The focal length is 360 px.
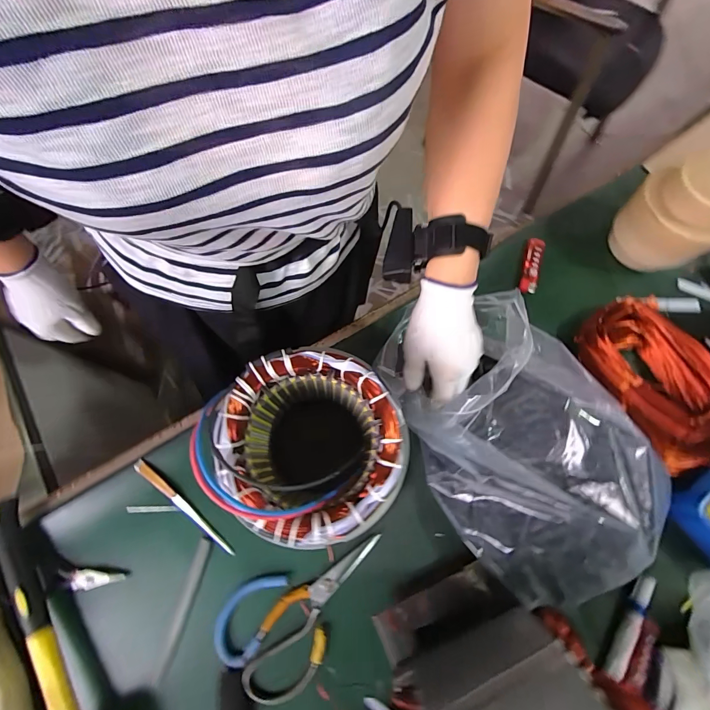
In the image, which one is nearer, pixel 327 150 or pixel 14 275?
pixel 327 150

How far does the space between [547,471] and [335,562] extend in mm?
243

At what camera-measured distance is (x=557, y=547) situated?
34.4 cm

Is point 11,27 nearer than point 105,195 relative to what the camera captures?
Yes

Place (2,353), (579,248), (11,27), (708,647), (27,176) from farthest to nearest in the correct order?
(2,353), (579,248), (708,647), (27,176), (11,27)

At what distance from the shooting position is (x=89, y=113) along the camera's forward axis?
0.448 feet

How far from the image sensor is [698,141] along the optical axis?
63.9cm

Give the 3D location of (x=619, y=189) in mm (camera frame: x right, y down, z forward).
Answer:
(418, -263, 576)

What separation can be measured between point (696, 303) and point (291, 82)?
62.3 centimetres

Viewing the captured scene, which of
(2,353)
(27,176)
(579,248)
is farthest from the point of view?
(2,353)

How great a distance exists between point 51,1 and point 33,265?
35.5cm

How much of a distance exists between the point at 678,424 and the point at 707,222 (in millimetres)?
229

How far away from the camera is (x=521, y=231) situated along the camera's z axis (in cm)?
52.9

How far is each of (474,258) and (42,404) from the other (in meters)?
0.82

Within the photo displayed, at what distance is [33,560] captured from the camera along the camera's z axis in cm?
38.2

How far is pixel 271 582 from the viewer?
38.8 cm

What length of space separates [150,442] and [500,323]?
45.9cm

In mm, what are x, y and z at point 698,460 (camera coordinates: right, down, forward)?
(395, 120, 428)

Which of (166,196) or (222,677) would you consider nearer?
(166,196)

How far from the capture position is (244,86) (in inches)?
5.99

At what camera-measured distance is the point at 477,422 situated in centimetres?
37.6

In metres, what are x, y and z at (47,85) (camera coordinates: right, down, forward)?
(-0.114, -0.100, 0.126)

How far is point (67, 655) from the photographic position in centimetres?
35.1
